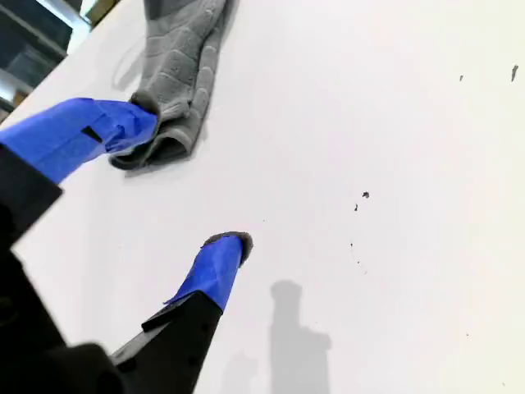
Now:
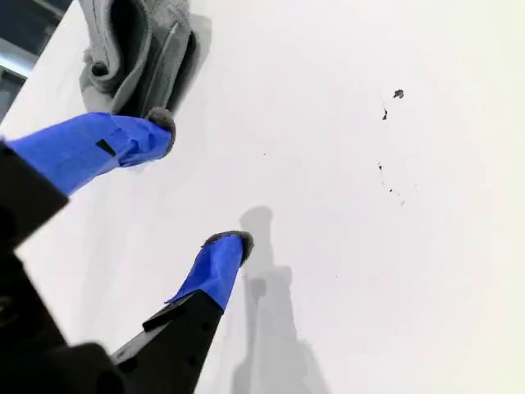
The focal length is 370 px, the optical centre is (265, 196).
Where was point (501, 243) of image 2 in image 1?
[424, 308]
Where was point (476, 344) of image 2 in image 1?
[406, 373]
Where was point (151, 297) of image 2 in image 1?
hidden
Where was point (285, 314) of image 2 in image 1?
[274, 347]
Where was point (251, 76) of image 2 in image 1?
[254, 154]
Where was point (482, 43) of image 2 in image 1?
[421, 171]
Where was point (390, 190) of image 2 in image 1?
[358, 262]
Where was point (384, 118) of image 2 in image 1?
[355, 209]
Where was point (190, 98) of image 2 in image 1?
[198, 159]
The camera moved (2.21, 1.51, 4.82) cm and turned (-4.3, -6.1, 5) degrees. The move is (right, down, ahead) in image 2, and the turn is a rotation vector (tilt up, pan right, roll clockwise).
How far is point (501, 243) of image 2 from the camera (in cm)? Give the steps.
Same point in image 1: (424, 308)
Lens distortion: small
With the camera's turn undone = (424, 308) rotated by (4.3, 6.1, -5) degrees = (478, 267)
Disparity in y = 267 - 243 = 24 px
Pixels from centre = 267 - 196 = 71 px
Depth = (focal length * move down - pixels from centre * move ahead) / disparity = (370 * 1.51 - 71 * 4.82) / 24 = (558.7 - 342.22) / 24 = 216.48 / 24 = 9.0 cm
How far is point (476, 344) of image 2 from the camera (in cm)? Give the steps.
Same point in image 1: (406, 373)
Lens distortion: small
With the camera's turn undone = (406, 373) rotated by (4.3, 6.1, -5) degrees = (462, 333)
Disparity in x = 462 - 476 = -14 px
Pixels from centre = 462 - 265 = 197 px
Depth = (focal length * move right - pixels from centre * move ahead) / disparity = (370 * 2.21 - 197 * 4.82) / (-14) = (817.7 - 949.54) / (-14) = -131.84 / (-14) = 9.4 cm
